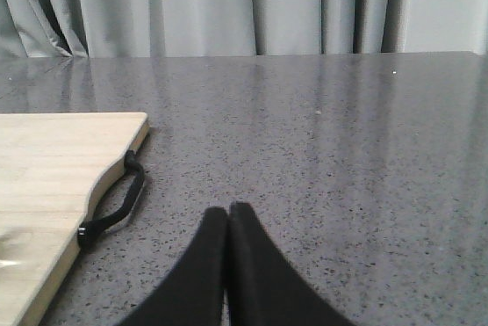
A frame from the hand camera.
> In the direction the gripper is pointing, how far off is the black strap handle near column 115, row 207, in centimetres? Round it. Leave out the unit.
17
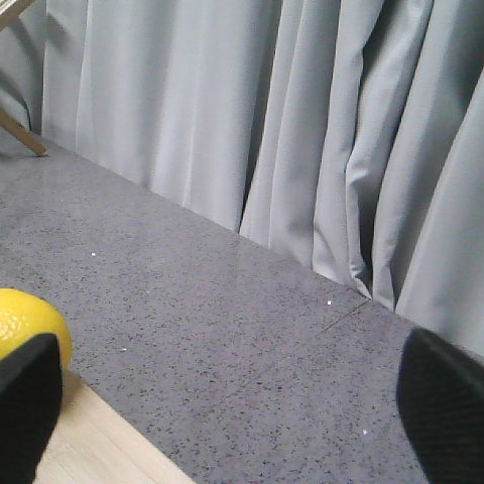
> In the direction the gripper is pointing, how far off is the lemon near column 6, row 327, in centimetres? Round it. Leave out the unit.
16
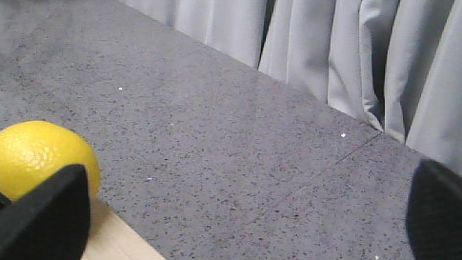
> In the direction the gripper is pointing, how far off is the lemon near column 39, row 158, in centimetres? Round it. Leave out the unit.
16
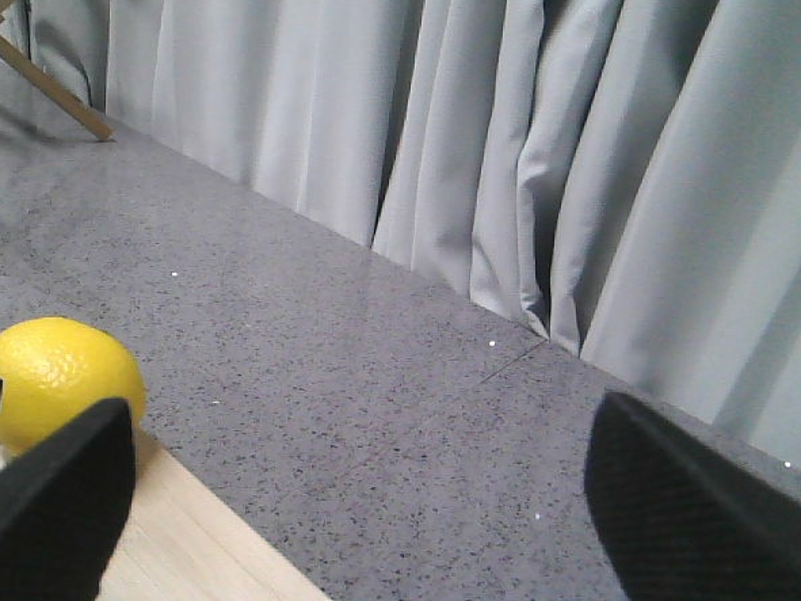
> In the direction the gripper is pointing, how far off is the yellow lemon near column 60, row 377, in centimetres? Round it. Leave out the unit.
16
